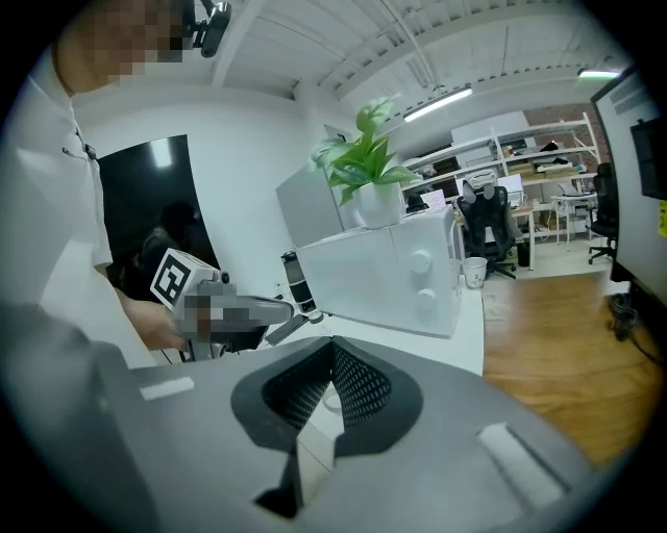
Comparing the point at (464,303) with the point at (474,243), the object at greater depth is the point at (474,243).
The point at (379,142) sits twenty-five centimetres from the camera.
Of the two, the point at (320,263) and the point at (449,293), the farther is the point at (320,263).
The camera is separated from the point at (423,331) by thirty centimetres.
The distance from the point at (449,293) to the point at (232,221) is one hundred sixteen centimetres.
